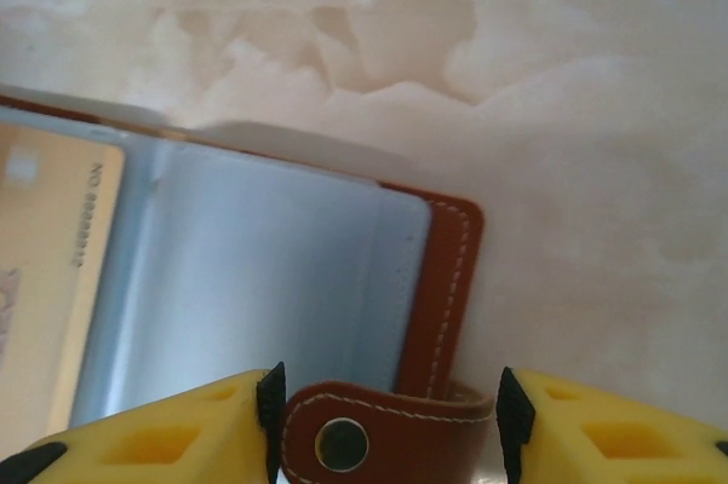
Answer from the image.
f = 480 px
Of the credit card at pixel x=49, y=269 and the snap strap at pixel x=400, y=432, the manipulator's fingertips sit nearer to the snap strap.
